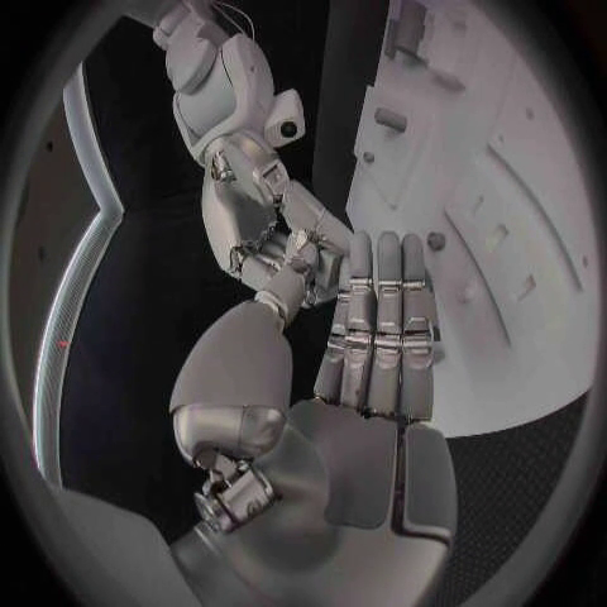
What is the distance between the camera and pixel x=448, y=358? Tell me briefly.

Approximately 13.8 centimeters.

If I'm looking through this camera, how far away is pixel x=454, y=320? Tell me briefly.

Approximately 12.9 centimeters.

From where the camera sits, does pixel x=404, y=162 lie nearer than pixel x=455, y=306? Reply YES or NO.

NO

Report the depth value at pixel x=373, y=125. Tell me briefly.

It's 18.6 centimeters away.

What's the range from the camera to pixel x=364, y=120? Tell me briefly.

20.3 centimeters from the camera.

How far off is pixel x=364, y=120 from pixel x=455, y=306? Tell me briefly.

The distance is about 25.1 centimeters.

